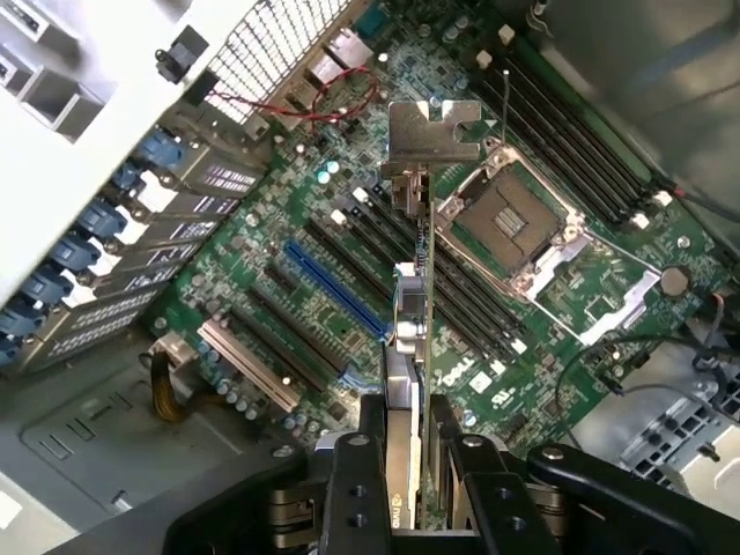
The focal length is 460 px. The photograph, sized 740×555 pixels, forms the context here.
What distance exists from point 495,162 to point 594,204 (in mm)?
74

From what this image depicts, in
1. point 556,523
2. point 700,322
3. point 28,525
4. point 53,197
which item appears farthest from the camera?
point 700,322

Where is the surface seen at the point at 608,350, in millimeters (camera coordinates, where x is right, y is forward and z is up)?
(163, 307, -46)

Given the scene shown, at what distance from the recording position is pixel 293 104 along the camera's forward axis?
0.287 metres

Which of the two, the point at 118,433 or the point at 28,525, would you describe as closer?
the point at 28,525

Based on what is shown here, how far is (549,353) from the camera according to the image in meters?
0.322

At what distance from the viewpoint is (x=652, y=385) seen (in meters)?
0.340

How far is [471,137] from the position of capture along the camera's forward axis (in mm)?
303

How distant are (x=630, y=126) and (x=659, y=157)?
0.090ft

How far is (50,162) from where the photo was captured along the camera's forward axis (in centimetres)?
32.8

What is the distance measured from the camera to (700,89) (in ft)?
0.714

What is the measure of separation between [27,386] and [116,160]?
137 mm

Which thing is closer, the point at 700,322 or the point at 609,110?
the point at 609,110

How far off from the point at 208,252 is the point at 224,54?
0.540 feet

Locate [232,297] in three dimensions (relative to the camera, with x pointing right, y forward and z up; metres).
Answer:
(-0.096, 0.322, -0.011)

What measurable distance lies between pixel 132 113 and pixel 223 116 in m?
0.084

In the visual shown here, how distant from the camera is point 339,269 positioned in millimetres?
316

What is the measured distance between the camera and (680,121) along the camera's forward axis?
0.248 metres

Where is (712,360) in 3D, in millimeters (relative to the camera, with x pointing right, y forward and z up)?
(251, 328, -57)

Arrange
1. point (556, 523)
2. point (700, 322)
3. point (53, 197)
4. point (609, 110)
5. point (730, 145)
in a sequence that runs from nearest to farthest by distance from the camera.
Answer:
point (556, 523), point (53, 197), point (730, 145), point (609, 110), point (700, 322)

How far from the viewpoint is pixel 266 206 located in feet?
1.025

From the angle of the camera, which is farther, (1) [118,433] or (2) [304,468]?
(1) [118,433]

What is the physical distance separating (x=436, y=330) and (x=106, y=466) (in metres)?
0.211
